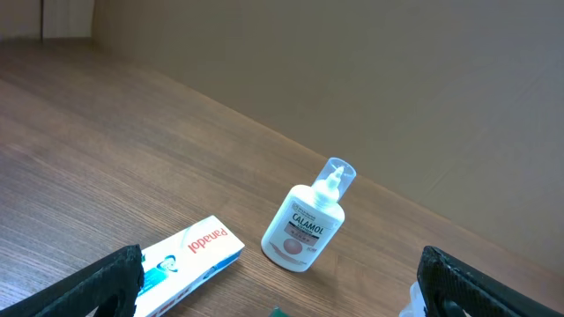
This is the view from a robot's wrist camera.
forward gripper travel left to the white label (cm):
15.9
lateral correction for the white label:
right
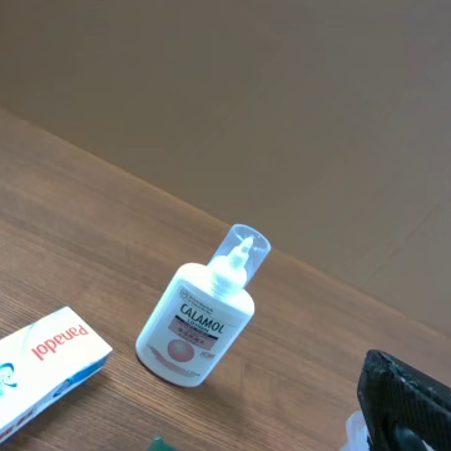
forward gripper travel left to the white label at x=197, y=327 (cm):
16.0
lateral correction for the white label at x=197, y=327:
right
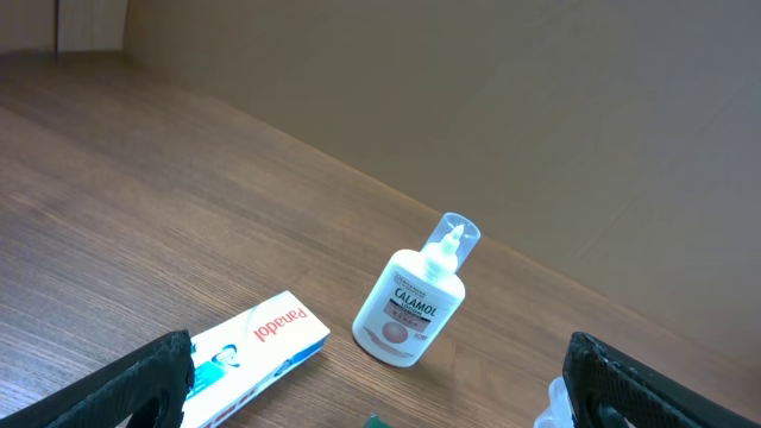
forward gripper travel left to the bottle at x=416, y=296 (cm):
15.9
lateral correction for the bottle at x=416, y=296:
right
